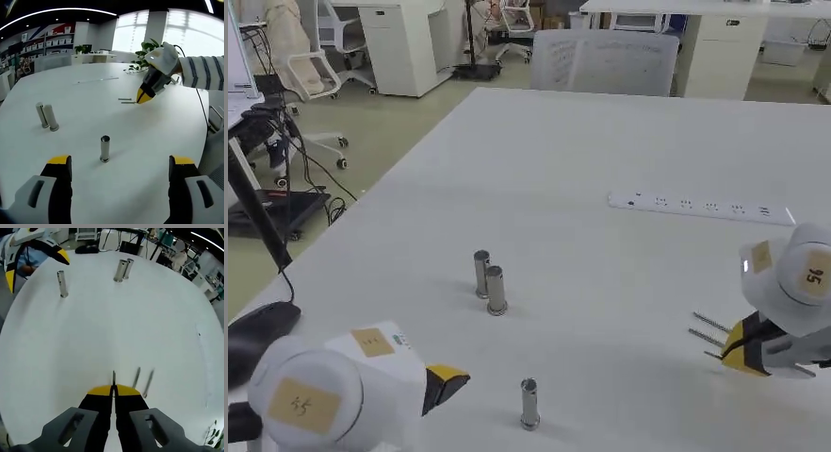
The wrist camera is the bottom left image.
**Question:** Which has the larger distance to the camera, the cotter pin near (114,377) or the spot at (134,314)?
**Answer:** The spot at (134,314).

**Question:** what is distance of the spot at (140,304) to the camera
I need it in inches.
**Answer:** 8.6 in.

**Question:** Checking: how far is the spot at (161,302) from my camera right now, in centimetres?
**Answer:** 24.2 cm.

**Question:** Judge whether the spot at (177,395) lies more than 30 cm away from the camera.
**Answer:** No.

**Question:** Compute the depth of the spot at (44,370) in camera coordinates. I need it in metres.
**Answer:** 0.126 m.

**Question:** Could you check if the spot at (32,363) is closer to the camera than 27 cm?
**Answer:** Yes.

